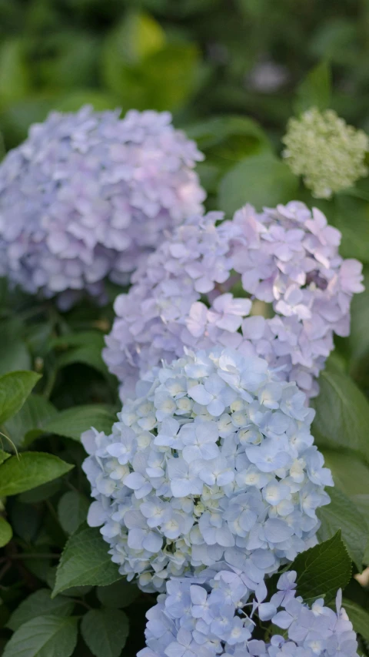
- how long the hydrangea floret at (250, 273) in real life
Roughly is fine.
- Best guess, 173 millimeters.
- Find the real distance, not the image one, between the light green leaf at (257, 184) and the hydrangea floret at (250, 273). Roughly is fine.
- Roughly 155 millimeters in a straight line.
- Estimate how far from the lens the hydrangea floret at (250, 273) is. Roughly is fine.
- Looks like 712 millimeters.
